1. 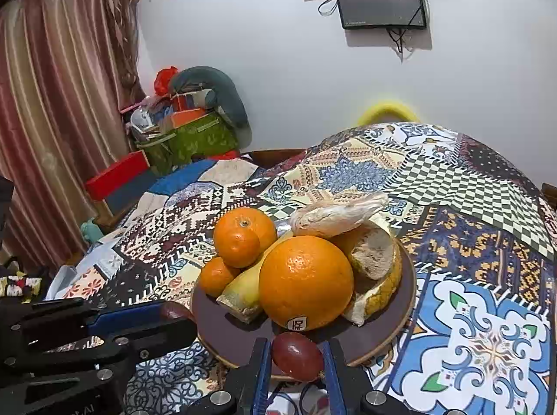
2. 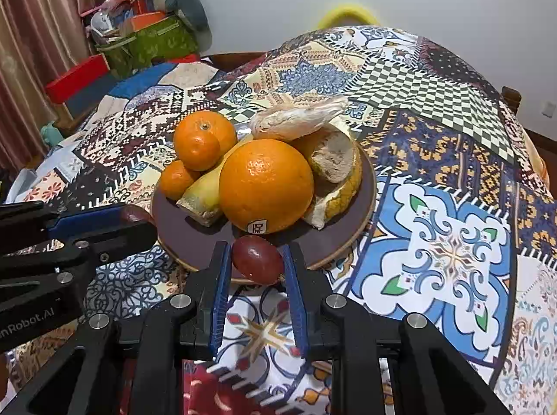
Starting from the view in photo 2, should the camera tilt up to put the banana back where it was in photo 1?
Yes.
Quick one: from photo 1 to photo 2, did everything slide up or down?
Up.
